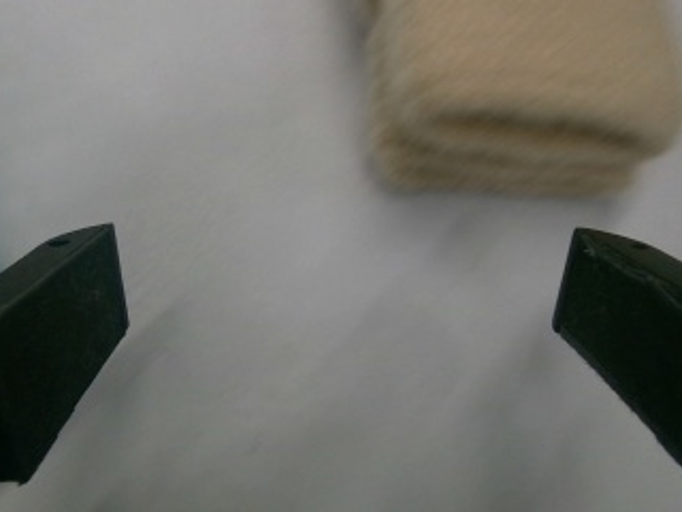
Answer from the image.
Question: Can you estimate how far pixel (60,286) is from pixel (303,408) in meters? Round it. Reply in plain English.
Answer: Best guess: 0.06 m.

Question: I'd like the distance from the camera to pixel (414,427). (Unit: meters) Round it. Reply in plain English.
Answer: 0.11 m.

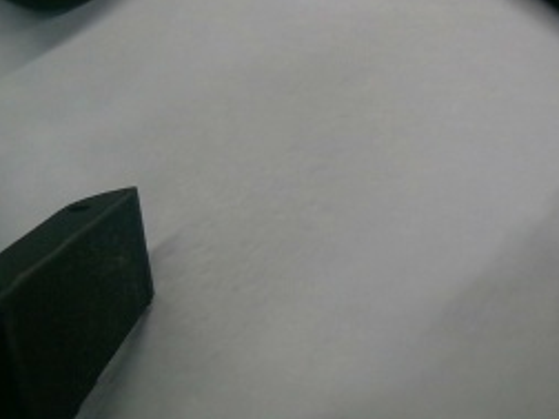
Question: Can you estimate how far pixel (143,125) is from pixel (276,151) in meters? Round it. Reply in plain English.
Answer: Best guess: 0.03 m.

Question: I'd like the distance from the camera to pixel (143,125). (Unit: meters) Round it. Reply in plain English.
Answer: 0.12 m.

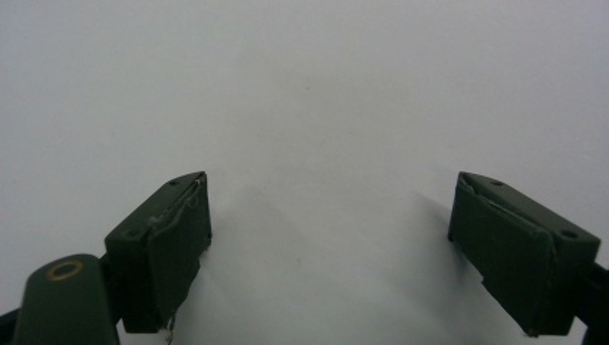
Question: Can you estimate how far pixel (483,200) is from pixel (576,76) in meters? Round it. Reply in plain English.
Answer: Best guess: 0.11 m.

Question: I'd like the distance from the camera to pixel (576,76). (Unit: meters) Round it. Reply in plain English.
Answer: 0.14 m.

